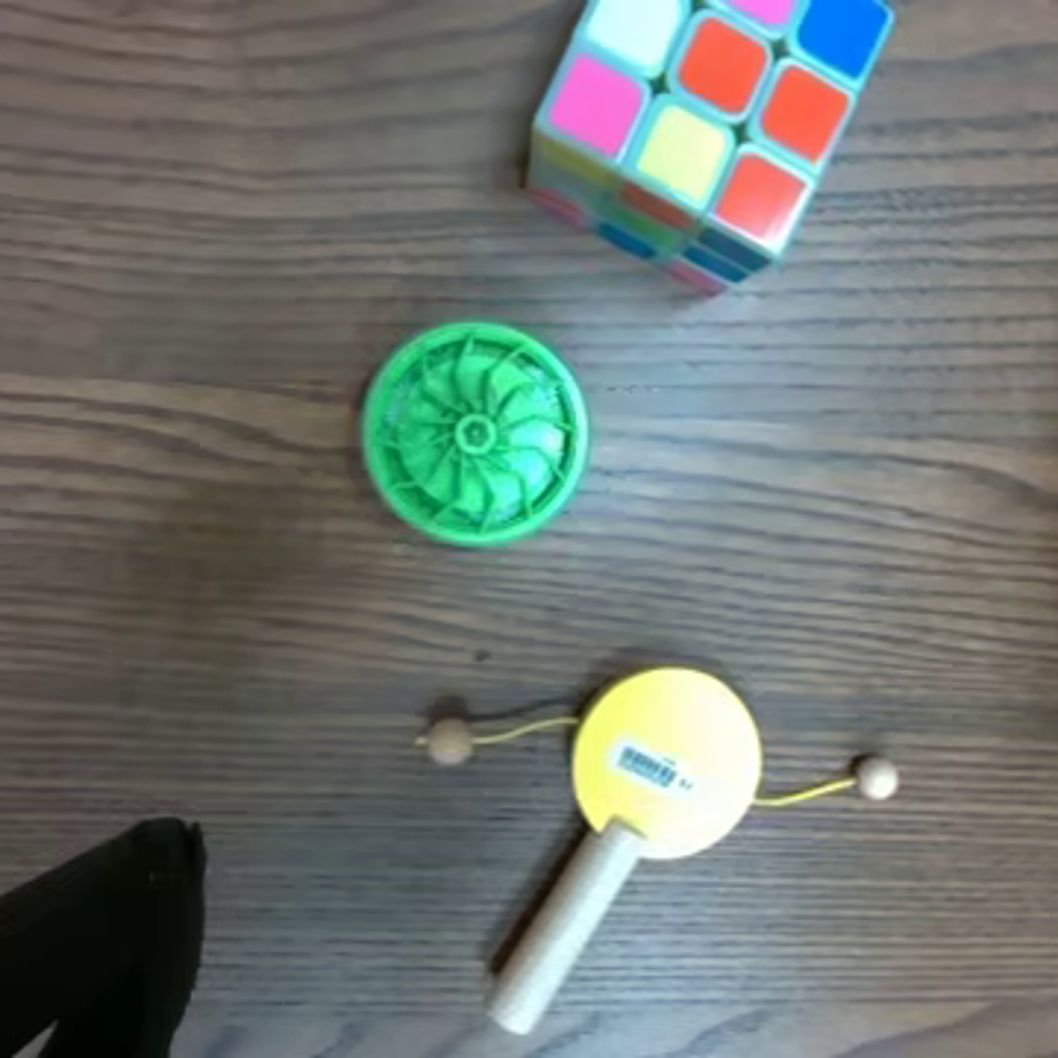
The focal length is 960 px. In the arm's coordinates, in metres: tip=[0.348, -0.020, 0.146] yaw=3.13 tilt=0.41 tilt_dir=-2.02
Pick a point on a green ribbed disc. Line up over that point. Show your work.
Green ribbed disc: at (477, 433)
Spot straight below the gripper: (559, 612)
Offset right in the picture ≈ -0.021 m
Offset up in the picture ≈ 0.046 m
Picture right, in the arm's axes = (cos(yaw), sin(yaw)) = (cos(3.13), sin(3.13)) = (-1.000, 0.012)
Picture up, in the arm's axes = (-sin(yaw), cos(yaw)) = (-0.012, -1.000)
Move = offset right × picture right + offset up × picture up = -0.021 × (-1.000, 0.012) + 0.046 × (-0.012, -1.000) = (0.020, -0.046) m
Target = tip + move = (0.348, -0.020) + (0.020, -0.046) = (0.368, -0.066) m
Distance to move = √(0.020² + (-0.046)²) = 0.050 m
Already lined up (within 0.02 m)? 0.050 ≥ 0.02, so no
